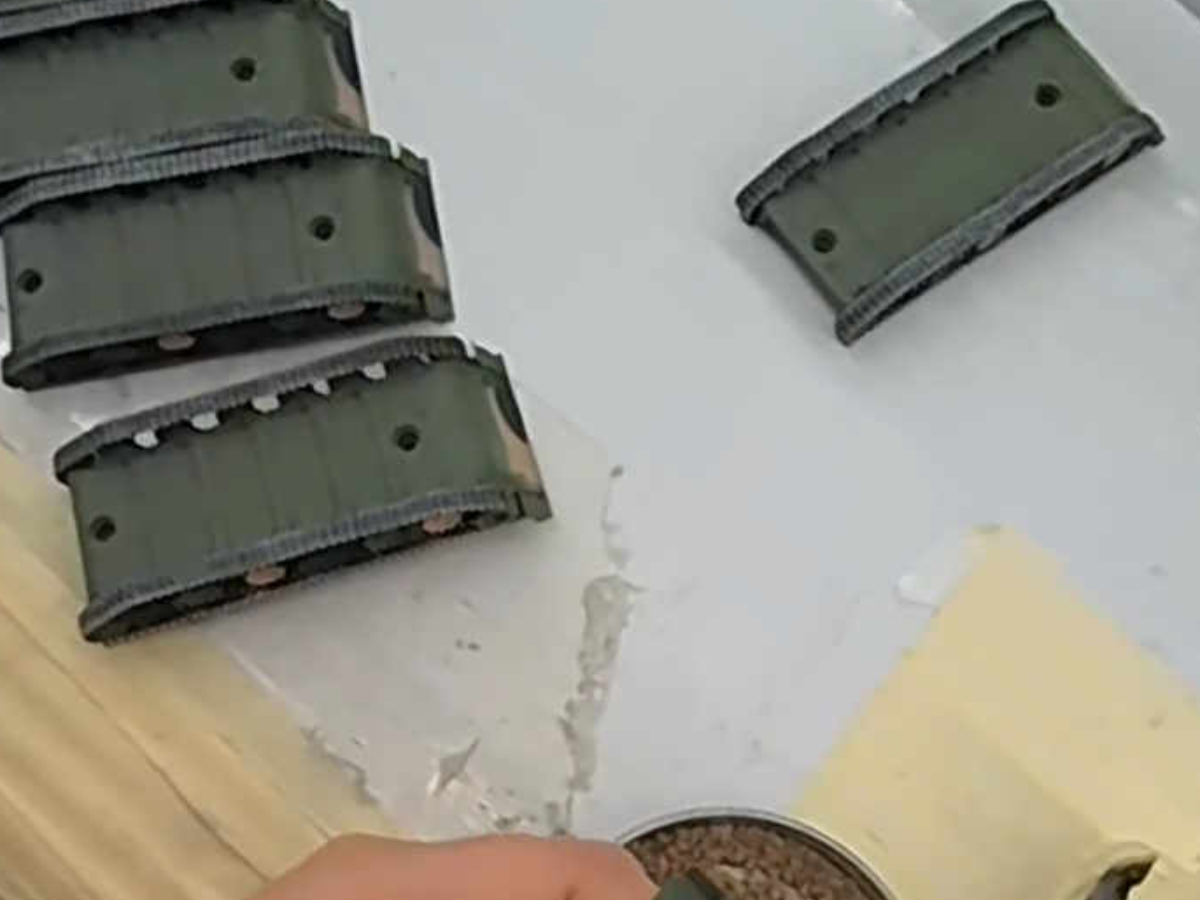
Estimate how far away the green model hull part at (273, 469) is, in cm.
28.7
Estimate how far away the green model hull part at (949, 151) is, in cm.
31.3
